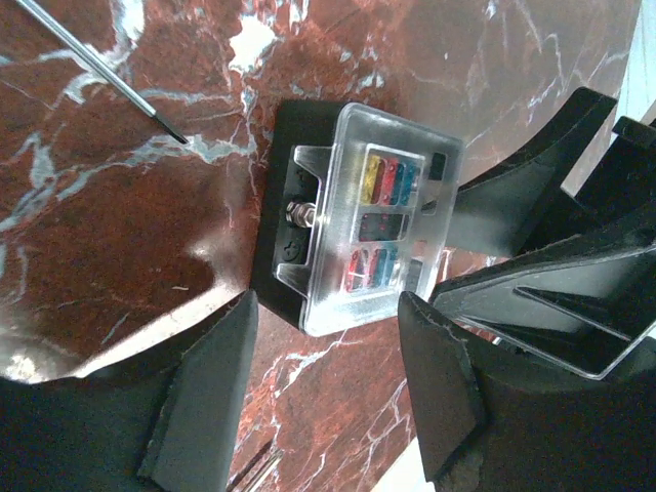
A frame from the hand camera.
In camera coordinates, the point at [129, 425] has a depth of 6.0 cm.
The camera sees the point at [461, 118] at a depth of 24.5 cm.
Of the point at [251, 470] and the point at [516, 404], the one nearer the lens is the point at [516, 404].
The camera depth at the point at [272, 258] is 15.3 cm.
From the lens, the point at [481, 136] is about 26.9 cm away.
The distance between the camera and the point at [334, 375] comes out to 23.0 cm.
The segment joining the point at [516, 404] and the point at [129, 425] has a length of 5.9 cm.
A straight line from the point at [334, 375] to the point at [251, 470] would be 6.5 cm long.
